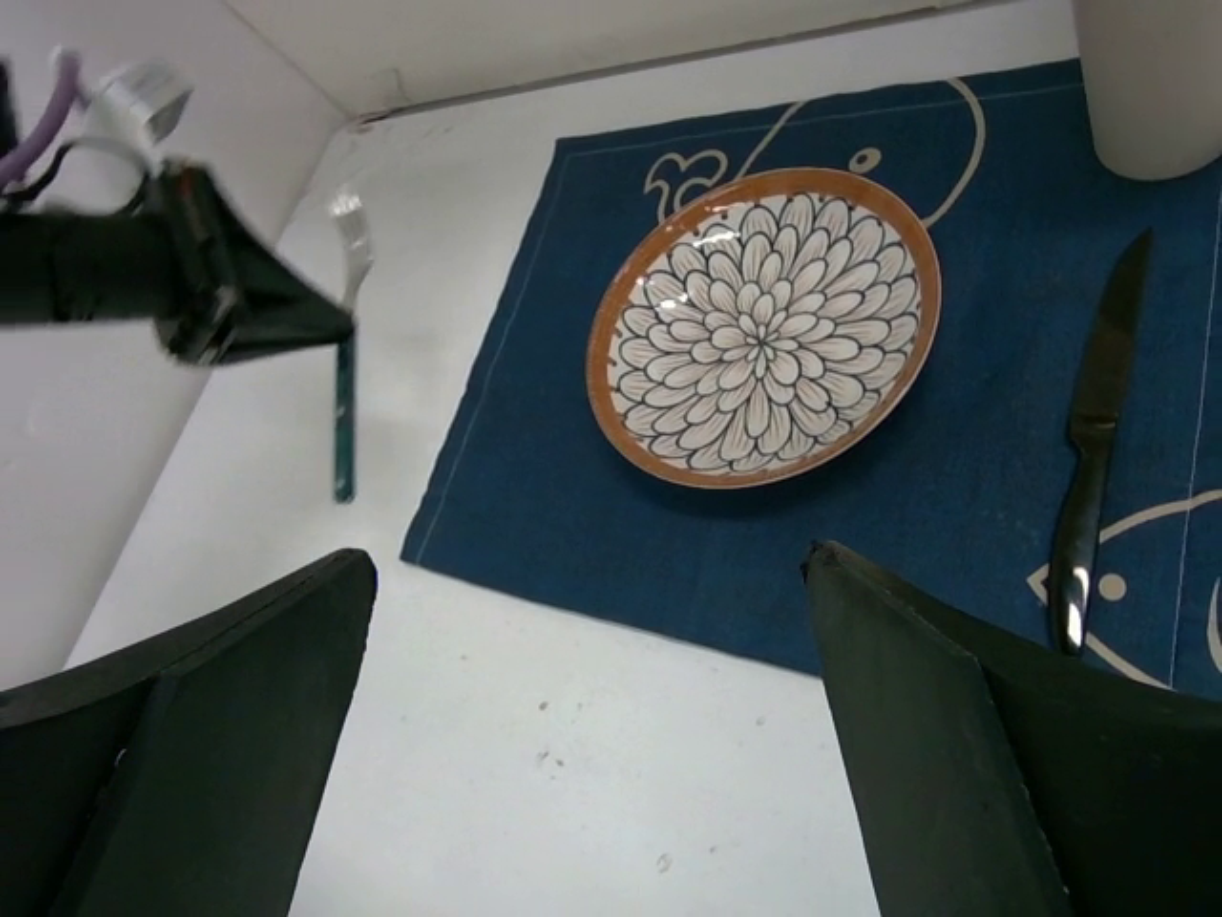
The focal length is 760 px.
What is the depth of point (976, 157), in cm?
42.8
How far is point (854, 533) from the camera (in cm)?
38.0
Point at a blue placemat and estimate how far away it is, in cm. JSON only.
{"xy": [537, 514], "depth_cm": 48.6}
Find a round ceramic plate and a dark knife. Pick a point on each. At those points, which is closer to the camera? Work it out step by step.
Round ceramic plate: at (766, 325), depth ~ 44.7 cm
Dark knife: at (1100, 390), depth ~ 34.7 cm
Compare the depths: 34.7 < 44.7
Answer: dark knife
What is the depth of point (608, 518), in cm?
45.7
